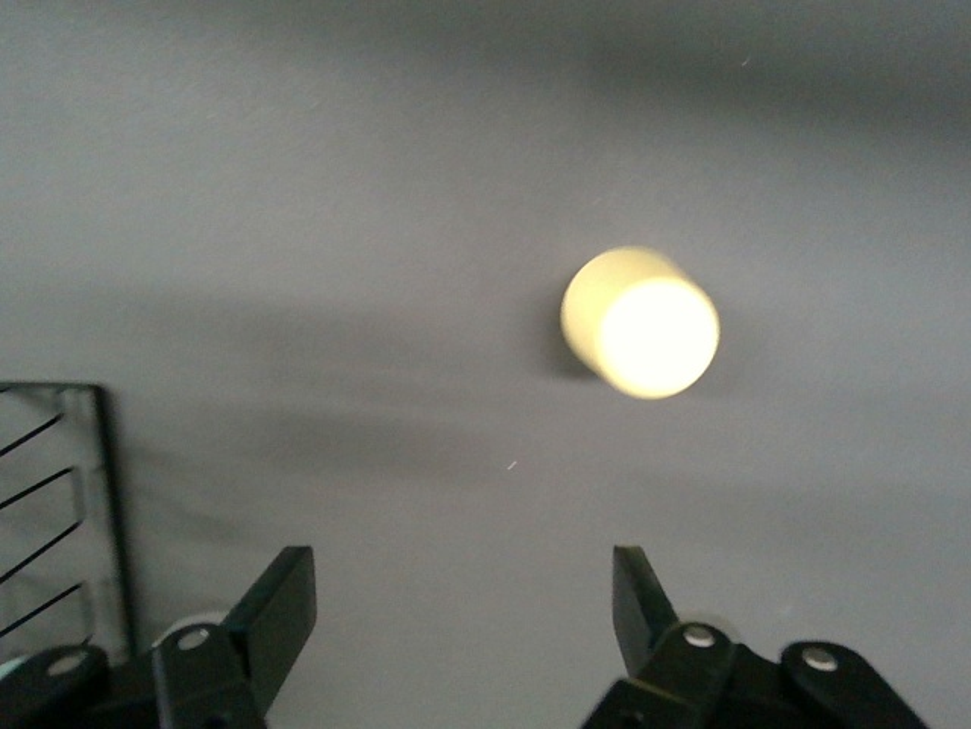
* **the yellow cup est. width:** 6.4 centimetres.
* **more distant of the rack / the yellow cup:** The rack.
* **d(the rack at pixel column 61, row 501, the yellow cup at pixel column 641, row 324):** 40.7 centimetres.
